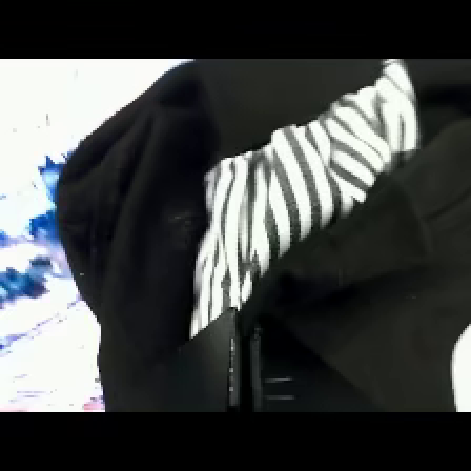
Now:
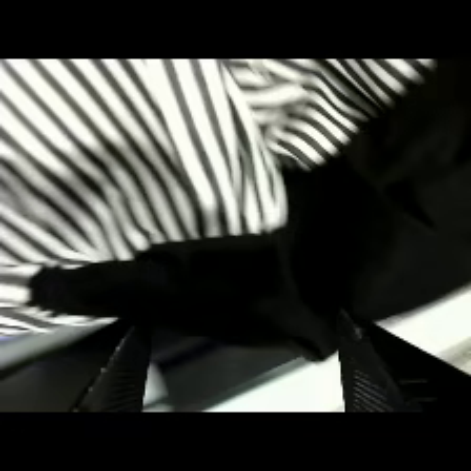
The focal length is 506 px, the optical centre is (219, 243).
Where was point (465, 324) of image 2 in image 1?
out of view
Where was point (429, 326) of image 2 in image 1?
out of view
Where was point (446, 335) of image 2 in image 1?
out of view
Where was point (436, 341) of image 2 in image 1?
out of view
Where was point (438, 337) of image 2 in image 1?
out of view
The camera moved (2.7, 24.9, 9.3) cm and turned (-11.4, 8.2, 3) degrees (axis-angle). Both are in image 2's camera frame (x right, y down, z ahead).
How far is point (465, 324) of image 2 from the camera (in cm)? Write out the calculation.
Same point in image 1: out of view, so can't triangulate
Depth ≈ 38.2 cm
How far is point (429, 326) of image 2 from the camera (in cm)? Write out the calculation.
Same point in image 1: out of view, so can't triangulate
Depth ≈ 37.0 cm
